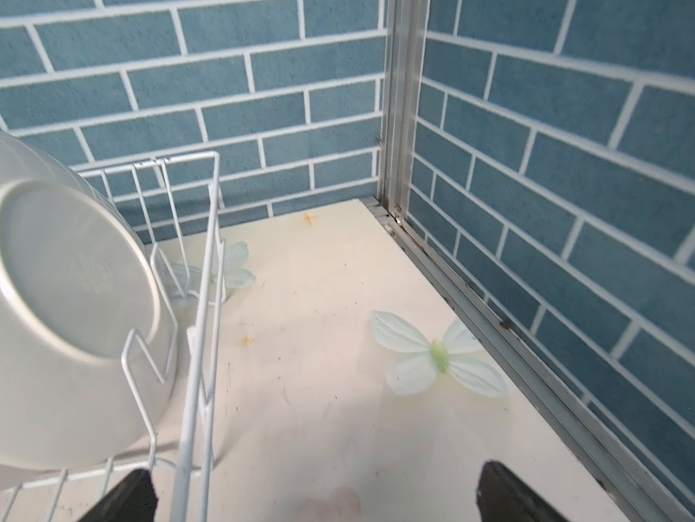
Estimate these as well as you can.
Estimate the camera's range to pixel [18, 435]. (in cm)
13.1 cm
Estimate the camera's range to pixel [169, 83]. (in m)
0.360 m
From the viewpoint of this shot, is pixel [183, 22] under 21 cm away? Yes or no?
No
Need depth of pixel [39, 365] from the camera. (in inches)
5.7 in
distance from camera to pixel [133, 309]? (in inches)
8.5 in
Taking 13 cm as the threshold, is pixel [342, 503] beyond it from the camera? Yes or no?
Yes
